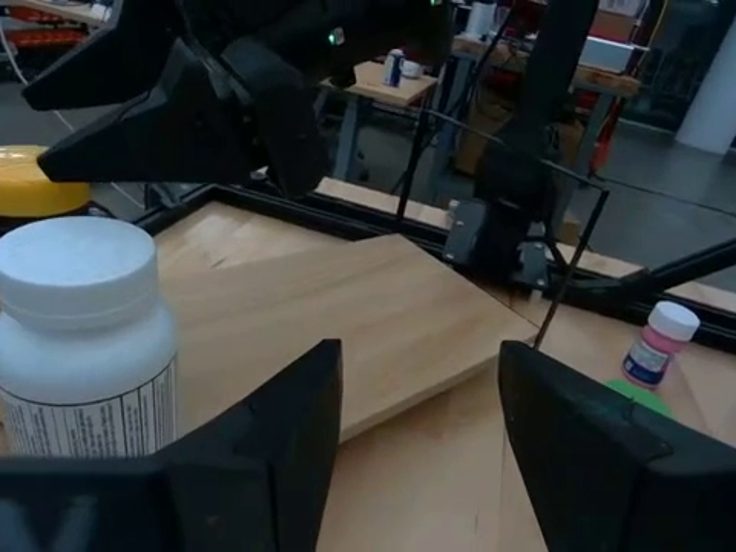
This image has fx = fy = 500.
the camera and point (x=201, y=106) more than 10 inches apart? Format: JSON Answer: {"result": false}
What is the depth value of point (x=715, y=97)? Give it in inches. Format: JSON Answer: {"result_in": 191.0}
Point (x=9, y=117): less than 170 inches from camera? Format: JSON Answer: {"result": true}
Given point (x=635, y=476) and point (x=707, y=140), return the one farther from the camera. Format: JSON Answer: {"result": "point (x=707, y=140)"}
